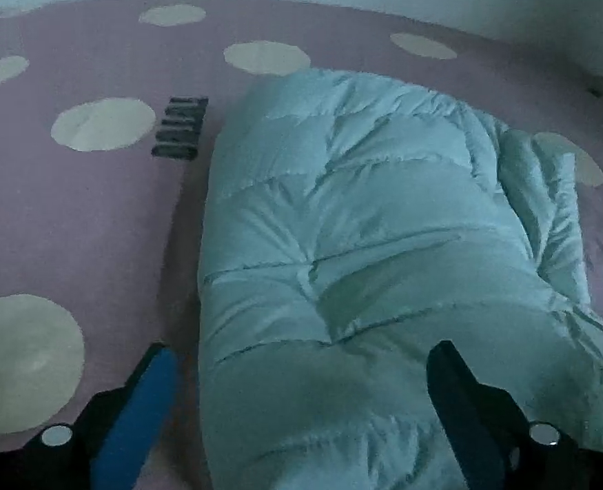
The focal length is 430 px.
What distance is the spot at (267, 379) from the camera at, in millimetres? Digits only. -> 148
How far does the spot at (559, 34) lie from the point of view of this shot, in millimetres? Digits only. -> 679
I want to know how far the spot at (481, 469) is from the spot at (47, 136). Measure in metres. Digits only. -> 0.402
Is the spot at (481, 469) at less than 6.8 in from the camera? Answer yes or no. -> Yes
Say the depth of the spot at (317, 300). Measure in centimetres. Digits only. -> 17.7
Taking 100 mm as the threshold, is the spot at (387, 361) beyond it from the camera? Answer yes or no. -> Yes
